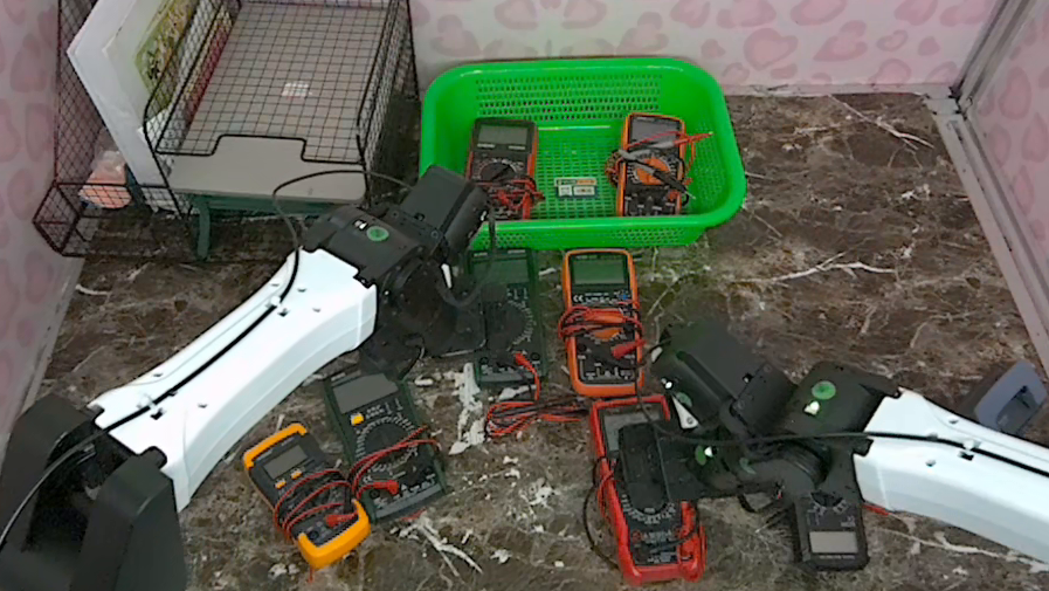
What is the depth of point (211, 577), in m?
0.83
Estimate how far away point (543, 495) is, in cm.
87.8
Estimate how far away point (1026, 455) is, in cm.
50.6
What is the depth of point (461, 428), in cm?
92.2
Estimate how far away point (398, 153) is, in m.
1.05
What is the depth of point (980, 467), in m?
0.51
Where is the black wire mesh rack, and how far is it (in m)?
(205, 76), 1.037 m
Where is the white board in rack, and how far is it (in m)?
(105, 49), 0.906 m
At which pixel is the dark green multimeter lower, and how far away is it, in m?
(386, 423), 0.893 m
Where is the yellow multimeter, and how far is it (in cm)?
(310, 501), 82.6 cm
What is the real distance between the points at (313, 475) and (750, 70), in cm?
80.0
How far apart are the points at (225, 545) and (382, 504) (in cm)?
16.1
